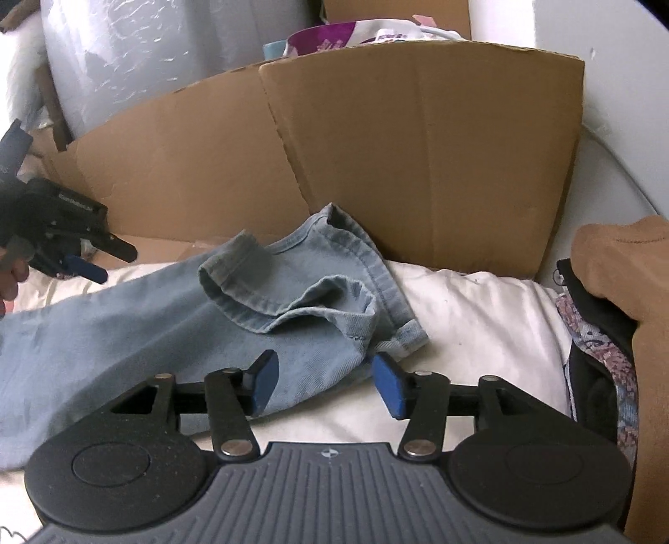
Going straight from the flattened cardboard box near (376, 167) to the bubble-wrap roll near (167, 55) covers three hundred thirty-eight millimetres.
Going straight from the purple bag near (334, 37) to the white bedsheet near (472, 309) covers two hundred ninety-three millimetres.
Going straight from the spot at (443, 291) to the spot at (133, 202) covers five hundred seven millimetres.
Going straight from the spot at (340, 238) to the spot at (296, 419) covers one hundred sixty-eight millimetres.
Going straight from the spot at (451, 163) to the spot at (117, 194) covers five hundred forty-seven millimetres.
Of the bubble-wrap roll near (167, 55) and the flattened cardboard box near (376, 167), the camera is closer to the flattened cardboard box.
